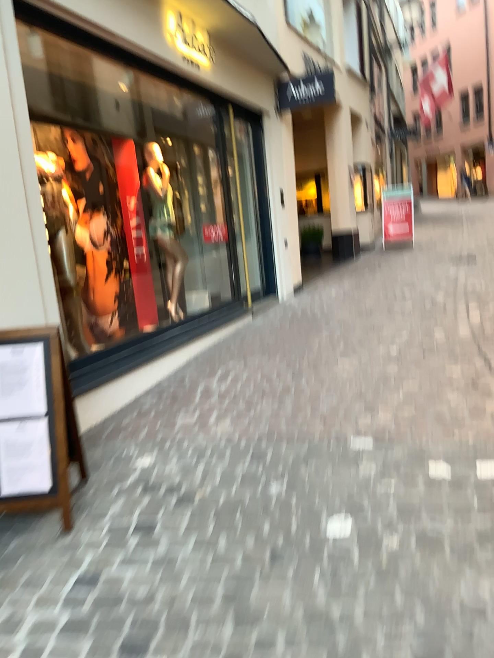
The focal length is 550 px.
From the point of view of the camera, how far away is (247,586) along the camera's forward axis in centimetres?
187

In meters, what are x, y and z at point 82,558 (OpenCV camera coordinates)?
(-0.62, 0.90, 2.09)

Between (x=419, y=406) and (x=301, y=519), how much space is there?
4.74ft

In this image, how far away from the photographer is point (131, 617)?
176 cm

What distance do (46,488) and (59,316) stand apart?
6.65 feet

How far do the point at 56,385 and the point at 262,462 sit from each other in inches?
43.2

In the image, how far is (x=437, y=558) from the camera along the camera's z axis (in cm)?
197

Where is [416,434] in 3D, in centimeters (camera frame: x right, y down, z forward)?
(93, 62, 300)

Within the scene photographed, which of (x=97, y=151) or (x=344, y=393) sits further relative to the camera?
(x=97, y=151)

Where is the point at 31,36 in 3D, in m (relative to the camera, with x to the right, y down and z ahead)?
(-1.31, -1.74, 3.34)

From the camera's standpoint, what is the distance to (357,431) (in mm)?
3088

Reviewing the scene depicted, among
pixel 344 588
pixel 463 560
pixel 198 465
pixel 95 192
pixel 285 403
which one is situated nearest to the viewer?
pixel 344 588

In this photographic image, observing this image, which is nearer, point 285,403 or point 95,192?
point 285,403

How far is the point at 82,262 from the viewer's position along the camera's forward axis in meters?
4.56

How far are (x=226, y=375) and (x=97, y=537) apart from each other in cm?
214

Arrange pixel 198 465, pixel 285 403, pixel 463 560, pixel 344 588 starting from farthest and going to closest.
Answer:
pixel 285 403 → pixel 198 465 → pixel 463 560 → pixel 344 588

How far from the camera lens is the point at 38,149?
12.9 feet

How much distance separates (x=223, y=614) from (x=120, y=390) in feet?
7.41

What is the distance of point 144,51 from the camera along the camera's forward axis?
4.13 m

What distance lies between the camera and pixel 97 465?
287 centimetres

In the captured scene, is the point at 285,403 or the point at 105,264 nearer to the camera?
the point at 285,403

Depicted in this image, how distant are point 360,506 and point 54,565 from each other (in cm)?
124

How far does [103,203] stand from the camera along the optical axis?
16.2ft
